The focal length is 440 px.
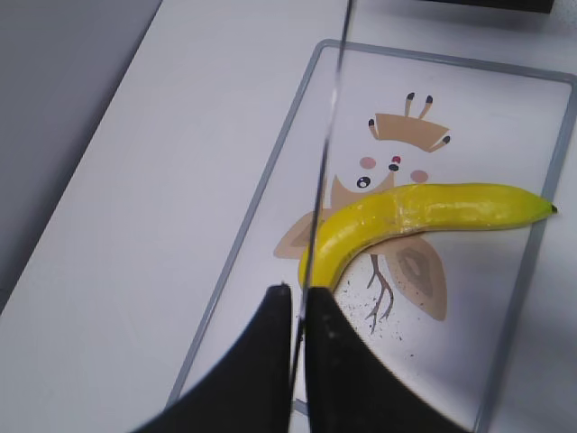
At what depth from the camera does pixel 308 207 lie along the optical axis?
14.51 inches

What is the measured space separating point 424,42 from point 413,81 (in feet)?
0.123

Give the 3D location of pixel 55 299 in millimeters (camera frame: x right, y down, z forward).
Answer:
(-228, 92, 431)

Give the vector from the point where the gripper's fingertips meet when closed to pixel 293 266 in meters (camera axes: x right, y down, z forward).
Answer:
(-0.001, 0.019, 0.238)

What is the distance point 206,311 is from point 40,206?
233mm

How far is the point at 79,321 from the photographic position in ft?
1.363

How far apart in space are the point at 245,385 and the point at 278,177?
316mm

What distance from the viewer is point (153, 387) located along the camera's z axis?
374 millimetres

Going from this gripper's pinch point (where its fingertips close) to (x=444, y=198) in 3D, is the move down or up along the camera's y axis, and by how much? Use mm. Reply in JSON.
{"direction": "up", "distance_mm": 36}

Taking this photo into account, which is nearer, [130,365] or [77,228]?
[130,365]

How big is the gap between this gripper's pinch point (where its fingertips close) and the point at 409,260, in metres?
0.228

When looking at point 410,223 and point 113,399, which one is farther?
point 113,399

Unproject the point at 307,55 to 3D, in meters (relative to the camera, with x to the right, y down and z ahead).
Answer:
(0.015, -0.139, 0.416)

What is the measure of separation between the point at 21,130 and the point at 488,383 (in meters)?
0.448

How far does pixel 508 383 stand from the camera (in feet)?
0.971

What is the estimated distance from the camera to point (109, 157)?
45.9cm

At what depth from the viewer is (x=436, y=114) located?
0.360m

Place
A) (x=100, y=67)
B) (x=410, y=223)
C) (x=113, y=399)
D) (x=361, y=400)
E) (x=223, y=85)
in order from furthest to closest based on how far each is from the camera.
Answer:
1. (x=100, y=67)
2. (x=223, y=85)
3. (x=113, y=399)
4. (x=410, y=223)
5. (x=361, y=400)

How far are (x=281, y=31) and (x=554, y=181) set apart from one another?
0.898 ft

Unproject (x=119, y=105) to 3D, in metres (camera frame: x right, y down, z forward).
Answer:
(-0.183, -0.104, 0.474)

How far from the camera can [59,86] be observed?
0.440m

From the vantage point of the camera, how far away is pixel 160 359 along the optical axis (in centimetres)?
37.9

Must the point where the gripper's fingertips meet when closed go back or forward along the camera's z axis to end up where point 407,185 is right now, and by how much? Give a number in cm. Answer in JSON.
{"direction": "forward", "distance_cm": 20.4}

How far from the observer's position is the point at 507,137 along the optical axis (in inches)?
13.31

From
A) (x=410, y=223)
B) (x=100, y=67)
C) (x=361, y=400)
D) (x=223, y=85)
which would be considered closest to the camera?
(x=361, y=400)

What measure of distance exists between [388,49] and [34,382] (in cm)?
44.2
